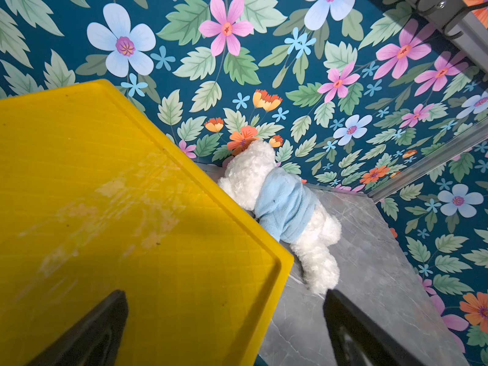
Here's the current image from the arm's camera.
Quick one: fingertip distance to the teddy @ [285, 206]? My estimate: 29.9 centimetres.
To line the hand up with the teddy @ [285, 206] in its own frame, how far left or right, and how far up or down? It's 10.3 centimetres right and 11.6 centimetres down in the gripper's frame.
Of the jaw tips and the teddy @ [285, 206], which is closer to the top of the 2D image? The teddy @ [285, 206] is nearer the top of the 2D image than the jaw tips.
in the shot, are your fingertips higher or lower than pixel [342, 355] The fingertips are higher in the shot.
